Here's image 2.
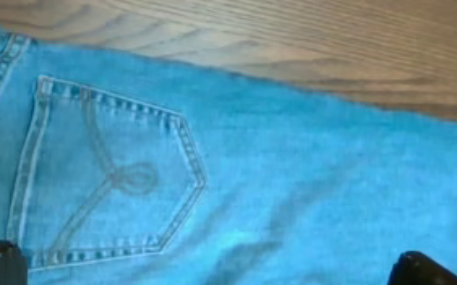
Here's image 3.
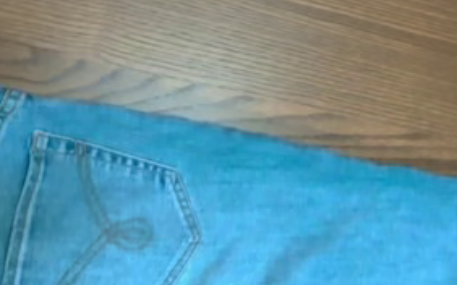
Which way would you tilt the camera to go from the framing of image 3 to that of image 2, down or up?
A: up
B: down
B
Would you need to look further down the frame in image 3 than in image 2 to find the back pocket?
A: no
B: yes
B
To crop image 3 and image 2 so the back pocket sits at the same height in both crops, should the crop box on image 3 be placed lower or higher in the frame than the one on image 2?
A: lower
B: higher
A
